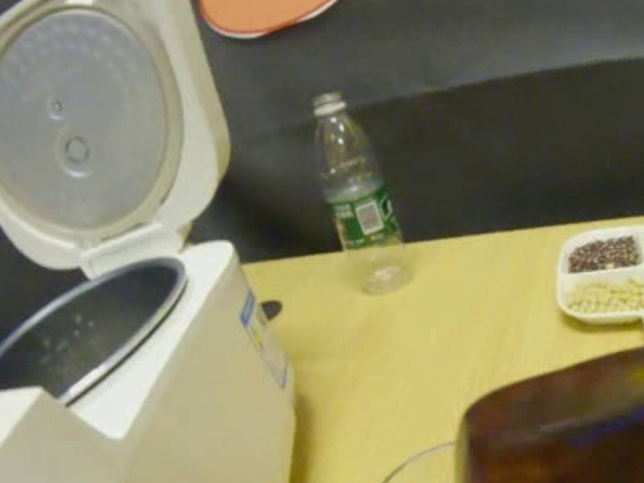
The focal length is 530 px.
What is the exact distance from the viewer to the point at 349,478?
31.2 cm

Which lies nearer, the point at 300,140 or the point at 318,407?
the point at 318,407

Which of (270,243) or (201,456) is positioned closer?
(201,456)

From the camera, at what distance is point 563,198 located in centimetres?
60.6

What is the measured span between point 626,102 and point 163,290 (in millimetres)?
545

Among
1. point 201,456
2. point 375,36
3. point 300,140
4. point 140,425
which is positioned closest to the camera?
point 140,425

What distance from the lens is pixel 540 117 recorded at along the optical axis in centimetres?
58.0

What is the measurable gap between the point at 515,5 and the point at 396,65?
6.62 inches

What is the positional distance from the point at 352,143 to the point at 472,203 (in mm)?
239

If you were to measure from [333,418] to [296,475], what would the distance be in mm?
63

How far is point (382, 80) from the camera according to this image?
2.132ft

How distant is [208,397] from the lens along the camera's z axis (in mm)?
248

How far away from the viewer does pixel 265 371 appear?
1.027 ft

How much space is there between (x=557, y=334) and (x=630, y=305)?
0.063m

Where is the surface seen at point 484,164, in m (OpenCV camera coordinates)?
(0.200, -0.111, 0.635)

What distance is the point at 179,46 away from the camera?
284mm

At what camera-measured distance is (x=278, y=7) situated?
664mm

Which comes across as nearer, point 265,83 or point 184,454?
point 184,454

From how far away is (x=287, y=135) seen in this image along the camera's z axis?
73.4 cm

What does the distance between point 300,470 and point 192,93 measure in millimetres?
279

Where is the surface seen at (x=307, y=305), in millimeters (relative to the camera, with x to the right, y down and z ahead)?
(-18, 78, 581)

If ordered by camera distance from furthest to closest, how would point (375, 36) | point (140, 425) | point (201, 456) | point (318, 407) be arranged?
point (375, 36), point (318, 407), point (201, 456), point (140, 425)

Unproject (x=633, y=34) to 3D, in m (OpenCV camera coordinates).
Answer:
(0.332, -0.288, 0.494)
